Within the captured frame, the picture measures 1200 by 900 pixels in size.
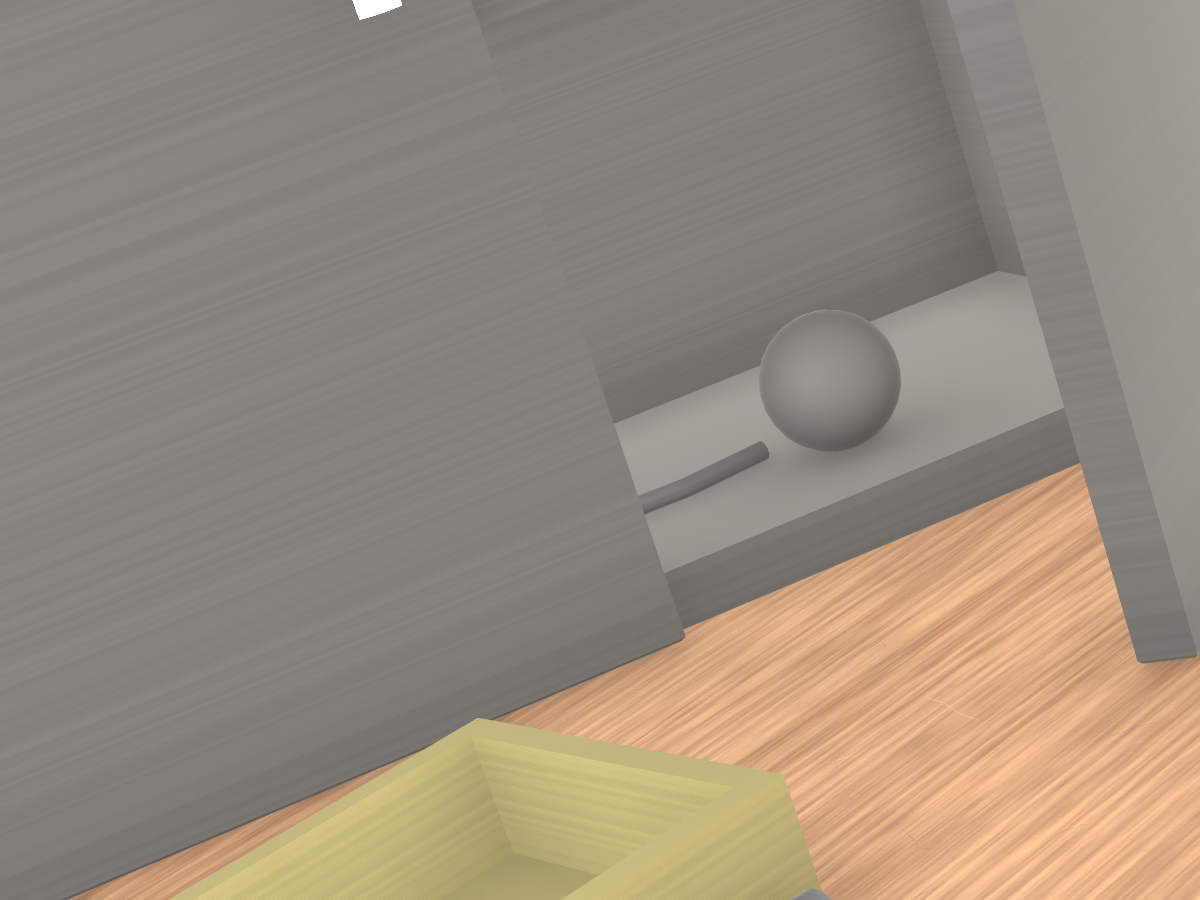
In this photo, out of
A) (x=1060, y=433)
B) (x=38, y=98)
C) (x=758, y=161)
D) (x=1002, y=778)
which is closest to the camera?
(x=1002, y=778)

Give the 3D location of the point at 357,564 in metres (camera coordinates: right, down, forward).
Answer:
(-0.064, 0.030, 0.650)

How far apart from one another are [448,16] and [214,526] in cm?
14.5

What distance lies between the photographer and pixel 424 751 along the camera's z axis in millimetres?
567

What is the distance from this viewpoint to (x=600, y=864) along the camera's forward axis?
0.545 meters

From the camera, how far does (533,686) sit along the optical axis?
2.196 feet

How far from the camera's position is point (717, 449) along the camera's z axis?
2.612ft

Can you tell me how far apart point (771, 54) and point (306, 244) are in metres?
0.284

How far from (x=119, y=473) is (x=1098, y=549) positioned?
25.5 cm

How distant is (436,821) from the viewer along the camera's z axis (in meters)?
0.562

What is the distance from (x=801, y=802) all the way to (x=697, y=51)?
1.224 ft

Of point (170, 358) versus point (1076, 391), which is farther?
point (170, 358)

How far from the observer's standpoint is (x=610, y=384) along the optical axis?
870 millimetres

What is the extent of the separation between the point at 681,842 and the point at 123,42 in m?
0.262

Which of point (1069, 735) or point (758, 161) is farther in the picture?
point (758, 161)

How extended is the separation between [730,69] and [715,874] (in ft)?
1.451

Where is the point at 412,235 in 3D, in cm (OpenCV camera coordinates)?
(-4.9, -5.6, 64.1)

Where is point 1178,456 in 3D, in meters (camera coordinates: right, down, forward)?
(0.133, 0.002, 0.568)

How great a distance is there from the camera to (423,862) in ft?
1.839

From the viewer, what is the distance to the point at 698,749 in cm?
60.7

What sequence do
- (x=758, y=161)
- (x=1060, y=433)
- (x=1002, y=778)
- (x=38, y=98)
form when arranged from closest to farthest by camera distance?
(x=1002, y=778) → (x=38, y=98) → (x=1060, y=433) → (x=758, y=161)

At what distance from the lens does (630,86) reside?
2.805 ft

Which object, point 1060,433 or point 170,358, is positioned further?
point 1060,433
